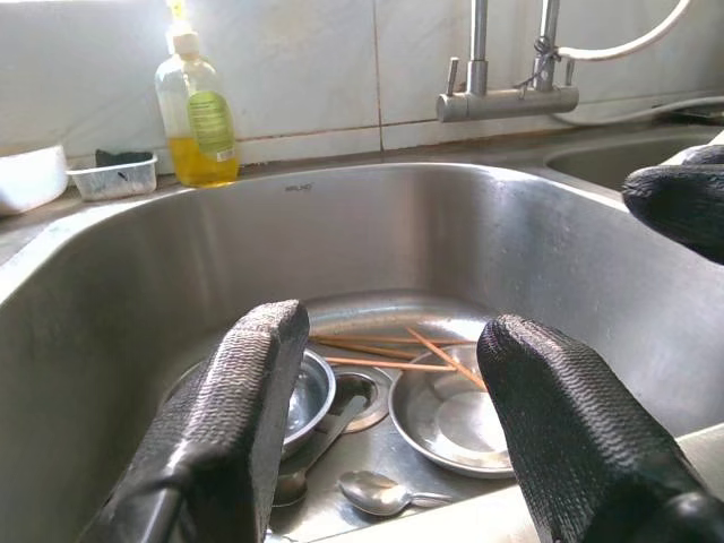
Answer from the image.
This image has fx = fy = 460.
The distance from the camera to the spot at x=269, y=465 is 70 mm.
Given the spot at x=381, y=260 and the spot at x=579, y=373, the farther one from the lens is the spot at x=381, y=260.
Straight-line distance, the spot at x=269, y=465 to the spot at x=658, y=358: 338 mm.
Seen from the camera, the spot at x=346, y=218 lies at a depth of 545 mm.
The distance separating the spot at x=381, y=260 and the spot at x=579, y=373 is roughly 498 mm.
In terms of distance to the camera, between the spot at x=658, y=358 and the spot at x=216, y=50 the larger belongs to the spot at x=216, y=50.
